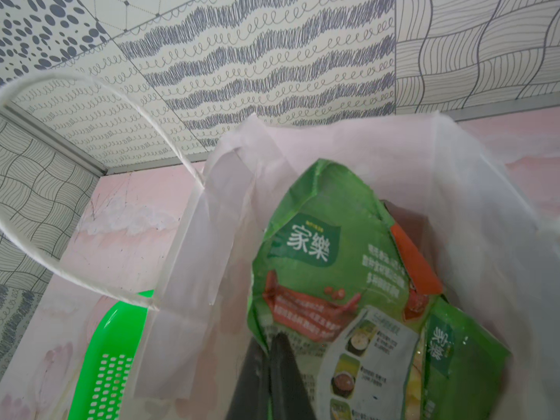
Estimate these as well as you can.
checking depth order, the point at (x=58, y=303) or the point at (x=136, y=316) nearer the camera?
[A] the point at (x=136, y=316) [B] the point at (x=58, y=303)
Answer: A
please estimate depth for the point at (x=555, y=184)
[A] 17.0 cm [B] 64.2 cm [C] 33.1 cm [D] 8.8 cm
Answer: C
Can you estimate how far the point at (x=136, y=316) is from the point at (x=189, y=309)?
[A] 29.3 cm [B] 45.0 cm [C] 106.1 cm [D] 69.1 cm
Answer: A
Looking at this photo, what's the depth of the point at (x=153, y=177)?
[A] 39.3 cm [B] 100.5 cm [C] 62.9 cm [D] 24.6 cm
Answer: C
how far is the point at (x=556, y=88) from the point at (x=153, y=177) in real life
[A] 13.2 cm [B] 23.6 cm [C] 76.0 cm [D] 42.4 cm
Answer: C
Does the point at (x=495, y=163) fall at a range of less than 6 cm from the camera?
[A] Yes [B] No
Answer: B
